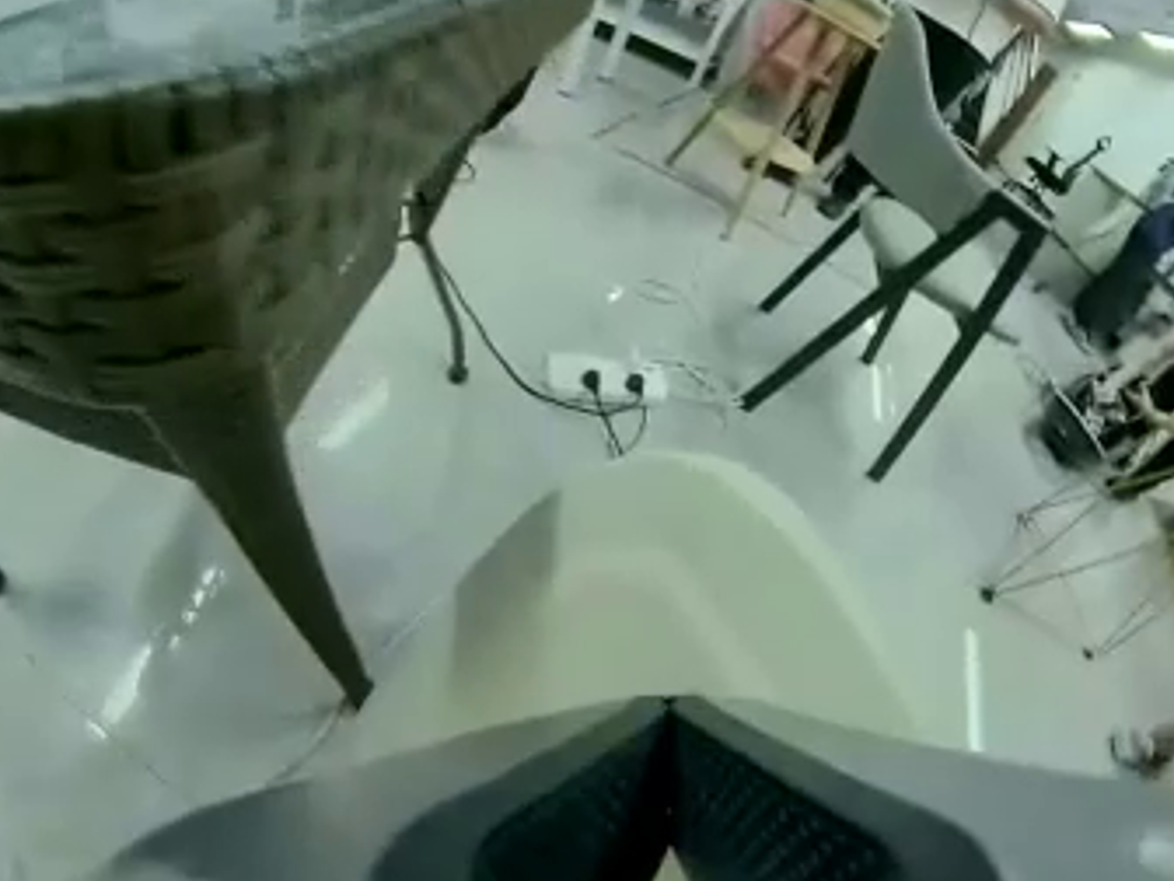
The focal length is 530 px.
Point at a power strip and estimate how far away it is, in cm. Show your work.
Pixel: (571, 368)
Edges: (545, 374), (670, 390)
Apparent size = √((670 - 545)² + (390 - 374)²) = 126 px
Real size ≈ 23.0 cm
Depth = focal length × real size / apparent size = 530 × 23.0 / 126 = 96.7 cm
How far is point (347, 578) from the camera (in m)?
0.598
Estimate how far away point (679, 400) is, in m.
1.035
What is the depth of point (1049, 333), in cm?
252.5
